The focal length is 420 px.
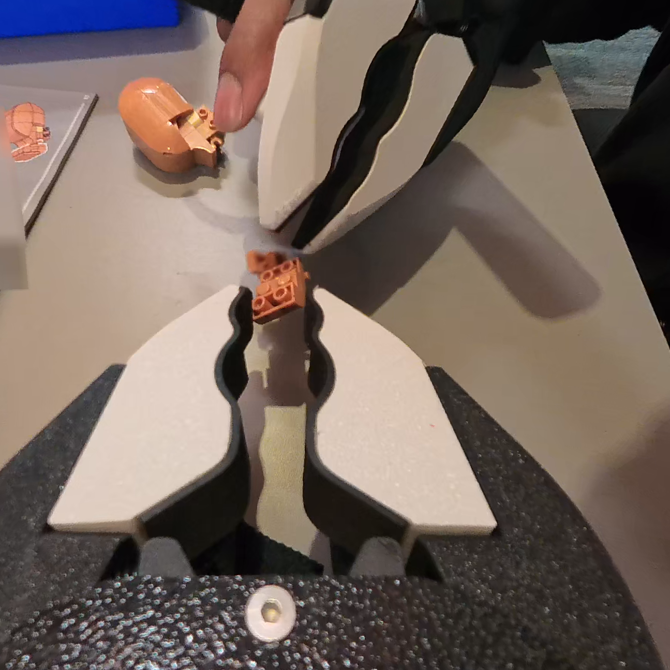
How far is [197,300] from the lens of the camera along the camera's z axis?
18.5 centimetres

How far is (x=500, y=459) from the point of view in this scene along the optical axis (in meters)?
0.078

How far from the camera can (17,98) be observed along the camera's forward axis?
226 millimetres

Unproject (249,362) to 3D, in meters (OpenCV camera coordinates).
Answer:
(-0.039, 0.012, 0.176)

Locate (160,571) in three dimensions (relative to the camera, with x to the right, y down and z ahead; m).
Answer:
(-0.024, 0.032, 0.053)

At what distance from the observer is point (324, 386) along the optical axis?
0.096 meters

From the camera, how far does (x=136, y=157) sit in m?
0.220

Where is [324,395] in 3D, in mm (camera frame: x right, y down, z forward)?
(-4, 13, 93)

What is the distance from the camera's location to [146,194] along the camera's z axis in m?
0.209

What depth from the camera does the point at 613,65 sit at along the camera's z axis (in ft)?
5.564

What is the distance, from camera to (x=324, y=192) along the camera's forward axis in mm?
144

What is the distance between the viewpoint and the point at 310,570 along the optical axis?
144 millimetres
